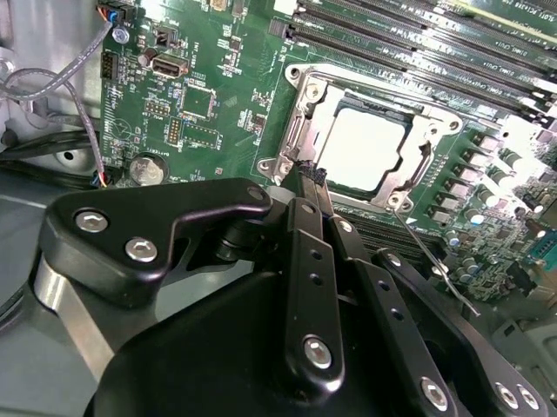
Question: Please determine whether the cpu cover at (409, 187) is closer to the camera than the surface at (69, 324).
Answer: no

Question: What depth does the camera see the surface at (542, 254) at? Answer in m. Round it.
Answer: ~0.24 m

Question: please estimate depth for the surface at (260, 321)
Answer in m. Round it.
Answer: ~0.07 m

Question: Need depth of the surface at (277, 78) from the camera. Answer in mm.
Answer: ~179 mm

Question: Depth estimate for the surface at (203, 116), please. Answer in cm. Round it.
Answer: ~19 cm

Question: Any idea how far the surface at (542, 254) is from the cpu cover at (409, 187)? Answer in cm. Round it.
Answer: ~12 cm

